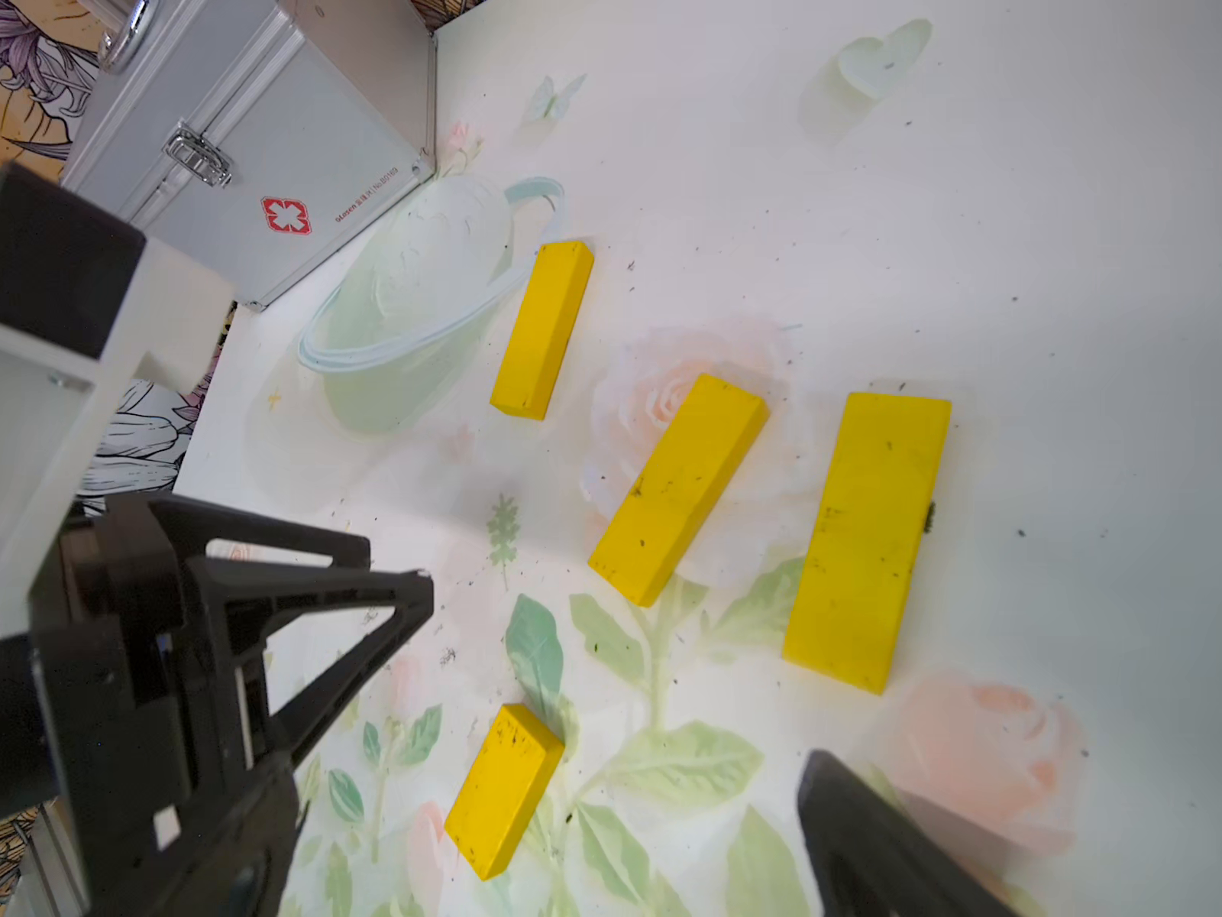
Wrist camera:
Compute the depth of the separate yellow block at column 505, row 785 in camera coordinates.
22.3 cm.

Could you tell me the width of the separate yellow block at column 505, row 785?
3.3 cm.

